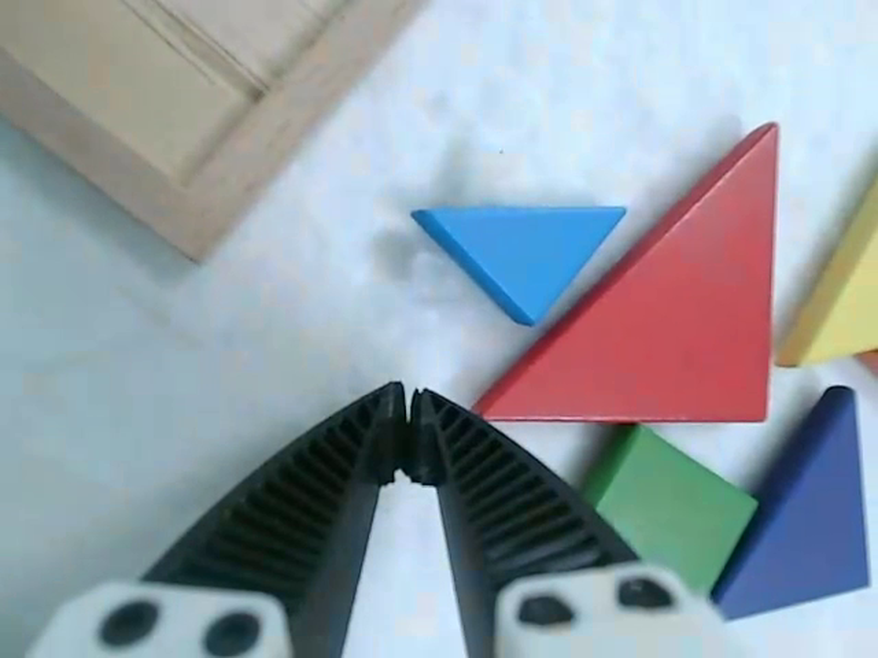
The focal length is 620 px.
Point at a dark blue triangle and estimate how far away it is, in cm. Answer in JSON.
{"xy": [810, 509], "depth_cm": 14.9}
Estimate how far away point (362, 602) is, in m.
0.13
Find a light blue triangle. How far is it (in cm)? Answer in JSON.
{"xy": [521, 250], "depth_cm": 12.8}
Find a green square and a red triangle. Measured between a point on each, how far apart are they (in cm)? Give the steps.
Green square: pixel (668, 506), depth ≈ 13.8 cm
Red triangle: pixel (672, 322), depth ≈ 13.9 cm
Offset across the image ≈ 4.1 cm
Depth offset = 13.9 - 13.8 = 0.1 cm
Total distance = sqrt(offset across the image^2 + depth offset^2) = sqrt(4.1^2 + 0.1^2) = 4.1 cm
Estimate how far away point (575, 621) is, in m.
0.07
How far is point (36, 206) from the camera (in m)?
0.12
